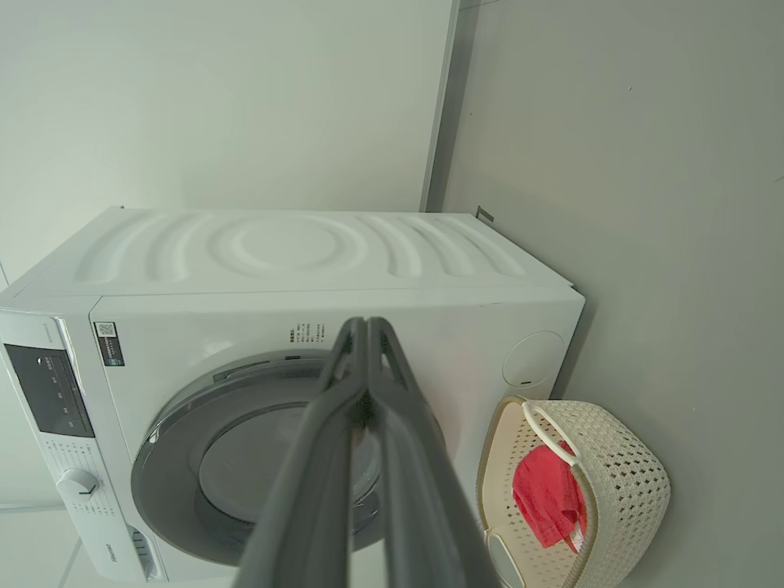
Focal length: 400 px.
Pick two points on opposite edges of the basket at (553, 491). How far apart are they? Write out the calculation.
True size ≈ 27.3 cm
Opposite edges: (477, 491), (669, 491)
Apparent size = 669 − 477 = 192 px
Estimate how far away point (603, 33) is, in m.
0.55
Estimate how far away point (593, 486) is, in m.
0.44
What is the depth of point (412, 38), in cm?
83.5
